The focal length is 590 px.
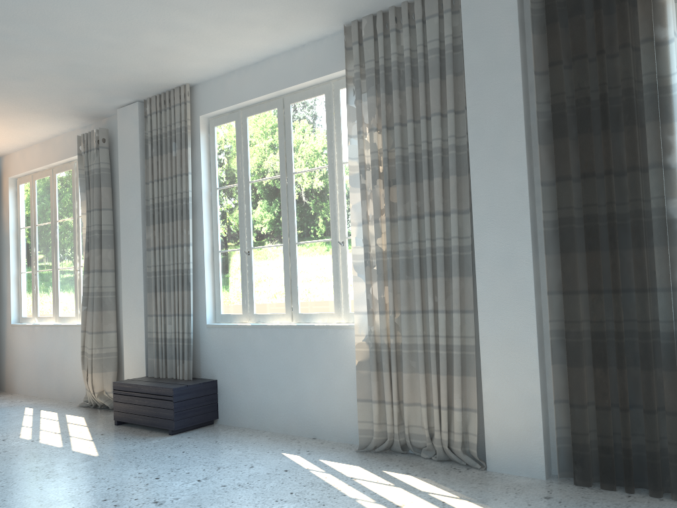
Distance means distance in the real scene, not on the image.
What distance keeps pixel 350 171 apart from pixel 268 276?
132cm

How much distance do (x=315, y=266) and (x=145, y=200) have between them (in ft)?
7.10

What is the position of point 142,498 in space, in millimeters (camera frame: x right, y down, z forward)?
(-1175, 1420, 3515)

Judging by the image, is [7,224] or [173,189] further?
[7,224]

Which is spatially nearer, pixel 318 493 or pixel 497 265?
pixel 318 493

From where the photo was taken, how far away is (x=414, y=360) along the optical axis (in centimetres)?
413

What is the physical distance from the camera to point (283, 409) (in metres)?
4.95

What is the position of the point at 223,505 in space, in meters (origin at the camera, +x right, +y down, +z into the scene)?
(-0.65, 1.39, 3.33)

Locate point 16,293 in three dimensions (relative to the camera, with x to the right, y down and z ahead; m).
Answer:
(-4.39, 0.44, 8.00)

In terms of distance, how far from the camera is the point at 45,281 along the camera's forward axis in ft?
24.9

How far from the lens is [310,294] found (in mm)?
4924

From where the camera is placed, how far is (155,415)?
17.1ft

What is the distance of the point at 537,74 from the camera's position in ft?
12.0

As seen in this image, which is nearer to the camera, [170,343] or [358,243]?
[358,243]

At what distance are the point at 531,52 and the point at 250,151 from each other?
2.63m

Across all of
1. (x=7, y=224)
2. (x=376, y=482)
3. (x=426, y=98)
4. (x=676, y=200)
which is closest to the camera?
(x=676, y=200)

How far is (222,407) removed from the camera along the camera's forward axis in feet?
17.7

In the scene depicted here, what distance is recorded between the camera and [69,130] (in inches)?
276

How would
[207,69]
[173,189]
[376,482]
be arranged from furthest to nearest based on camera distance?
[173,189] > [207,69] > [376,482]

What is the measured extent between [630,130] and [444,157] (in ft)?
3.88

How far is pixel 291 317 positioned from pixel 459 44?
100 inches

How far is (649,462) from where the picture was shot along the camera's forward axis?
318cm

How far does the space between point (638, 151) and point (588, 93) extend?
0.45 meters
